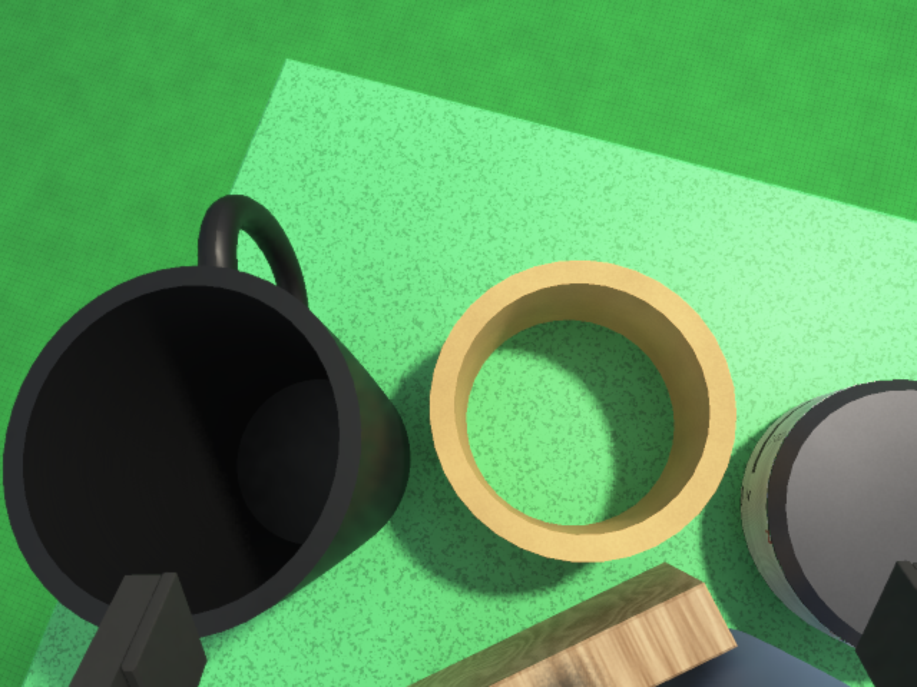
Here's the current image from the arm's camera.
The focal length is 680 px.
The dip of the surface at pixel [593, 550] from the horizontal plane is 0 deg.
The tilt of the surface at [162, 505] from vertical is 4 deg.
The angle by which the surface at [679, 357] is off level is 90 deg.
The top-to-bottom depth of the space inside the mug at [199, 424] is 4.1 in.
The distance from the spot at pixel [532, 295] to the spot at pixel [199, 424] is 4.7 in.
